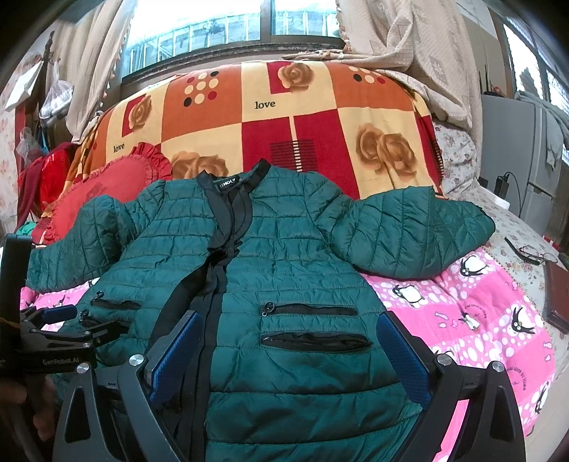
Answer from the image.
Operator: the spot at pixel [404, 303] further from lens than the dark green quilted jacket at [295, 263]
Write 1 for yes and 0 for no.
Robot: 0
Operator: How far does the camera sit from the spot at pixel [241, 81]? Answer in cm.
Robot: 48.7 centimeters from the camera.
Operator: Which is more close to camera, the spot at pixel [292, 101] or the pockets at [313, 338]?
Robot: The pockets at [313, 338] is closest.
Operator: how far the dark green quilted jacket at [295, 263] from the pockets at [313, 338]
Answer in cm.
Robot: Somewhere around 15.7 centimeters.
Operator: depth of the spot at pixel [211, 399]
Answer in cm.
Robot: 14.4 centimeters or so.
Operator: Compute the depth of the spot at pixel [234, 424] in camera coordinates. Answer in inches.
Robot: Close to 5.0 inches.
